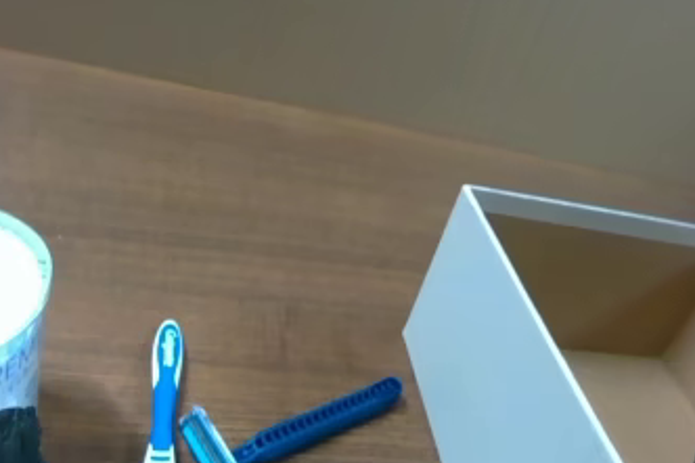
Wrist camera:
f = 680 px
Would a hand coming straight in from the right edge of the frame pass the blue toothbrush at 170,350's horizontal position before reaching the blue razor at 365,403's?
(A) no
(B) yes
A
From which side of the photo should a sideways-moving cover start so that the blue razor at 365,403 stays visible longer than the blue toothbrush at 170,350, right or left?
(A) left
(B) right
A
